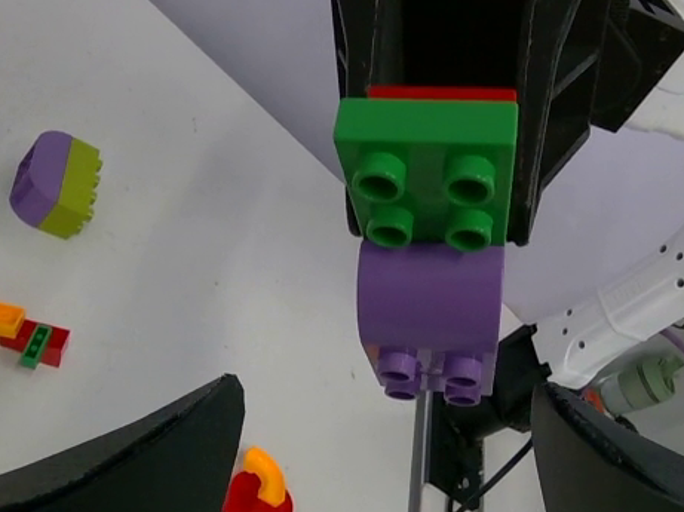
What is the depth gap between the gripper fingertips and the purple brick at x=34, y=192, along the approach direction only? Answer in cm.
20.7
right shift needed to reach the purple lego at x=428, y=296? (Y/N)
Y
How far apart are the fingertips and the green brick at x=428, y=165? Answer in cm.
6.7
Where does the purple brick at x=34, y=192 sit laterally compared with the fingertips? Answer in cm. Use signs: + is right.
-23.1
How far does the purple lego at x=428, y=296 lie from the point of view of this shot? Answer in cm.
11.8
